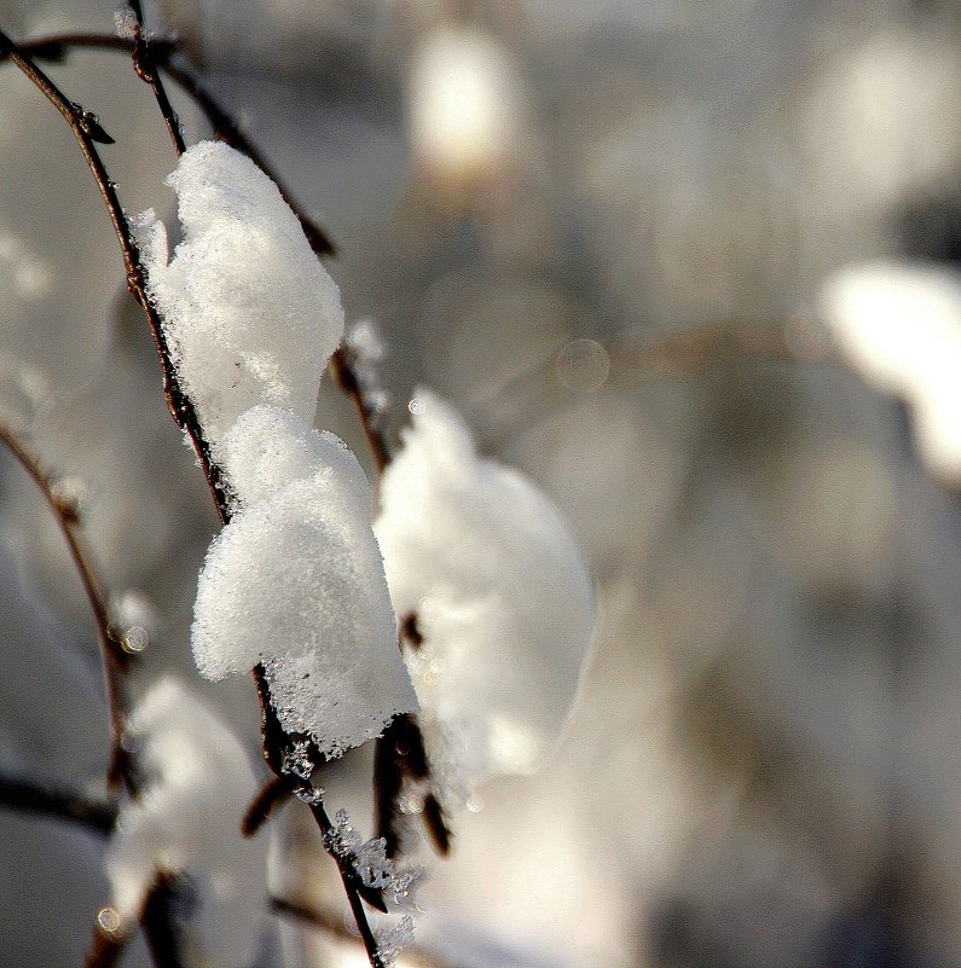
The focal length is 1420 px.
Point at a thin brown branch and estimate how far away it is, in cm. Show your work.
Location: (198, 99)
Edges: (53, 34), (334, 247)
Apparent size = √((334 - 53)² + (247 - 34)²) = 353 px
Physical size ≈ 4.6 cm
Distance from the camera = focal length · physical size / apparent size = 1420 · 4.6 / 353 = 18.5 cm
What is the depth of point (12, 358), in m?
0.216
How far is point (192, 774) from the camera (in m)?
0.226
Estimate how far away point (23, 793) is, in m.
0.214
